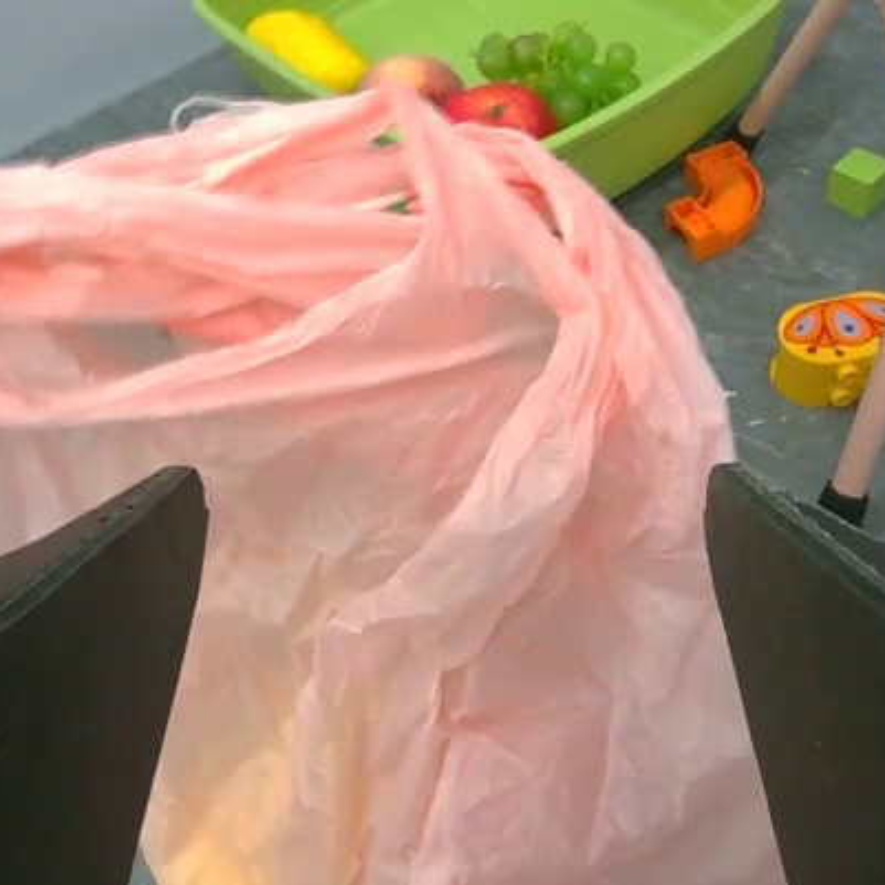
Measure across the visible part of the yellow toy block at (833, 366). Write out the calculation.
Physical size ≈ 5.2 cm
Edges: (833, 296), (833, 407)
Size in pixels = 407 − 296 = 111 px
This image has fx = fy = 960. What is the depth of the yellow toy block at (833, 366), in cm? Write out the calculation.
Depth = focal length × physical size / size in pixels = 960 × 5.2 / 111 = 45.0 cm
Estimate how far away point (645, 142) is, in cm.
50.8
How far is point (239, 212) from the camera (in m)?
0.209
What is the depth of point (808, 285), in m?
0.499
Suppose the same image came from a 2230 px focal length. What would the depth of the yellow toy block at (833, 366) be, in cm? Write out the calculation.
Depth = focal length × physical size / size in pixels = 2230 × 5.2 / 111 = 104.5 cm
